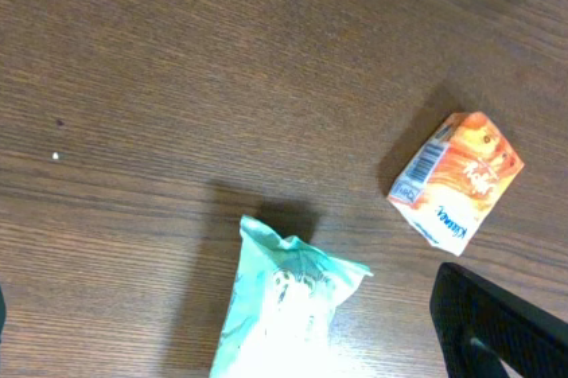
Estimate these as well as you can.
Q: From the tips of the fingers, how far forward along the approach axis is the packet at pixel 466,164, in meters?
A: Still 0.156 m.
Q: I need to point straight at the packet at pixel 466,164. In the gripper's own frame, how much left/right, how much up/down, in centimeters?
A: It's 14.8 cm right and 5.7 cm down in the gripper's frame.
